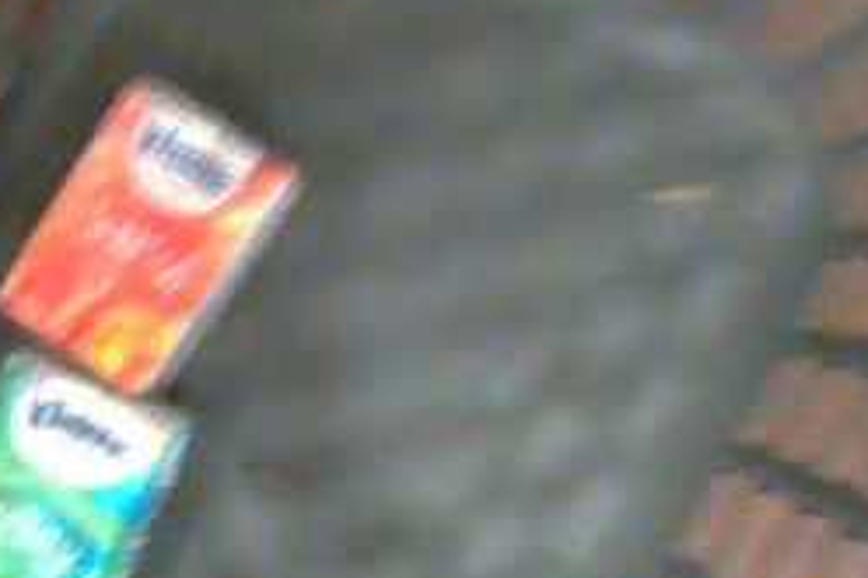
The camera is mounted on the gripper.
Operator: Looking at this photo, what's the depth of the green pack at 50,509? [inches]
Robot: The z-distance from the camera to the green pack at 50,509 is 12.1 inches.
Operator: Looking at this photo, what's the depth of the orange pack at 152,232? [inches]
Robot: The z-distance from the camera to the orange pack at 152,232 is 12.3 inches.
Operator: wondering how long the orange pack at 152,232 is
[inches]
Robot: Measured along its longest side, the orange pack at 152,232 is about 3.1 inches.
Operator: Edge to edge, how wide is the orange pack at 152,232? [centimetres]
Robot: The width of the orange pack at 152,232 is 5.4 centimetres.
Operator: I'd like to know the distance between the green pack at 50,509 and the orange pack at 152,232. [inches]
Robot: distance from the green pack at 50,509 to the orange pack at 152,232 is roughly 3.1 inches
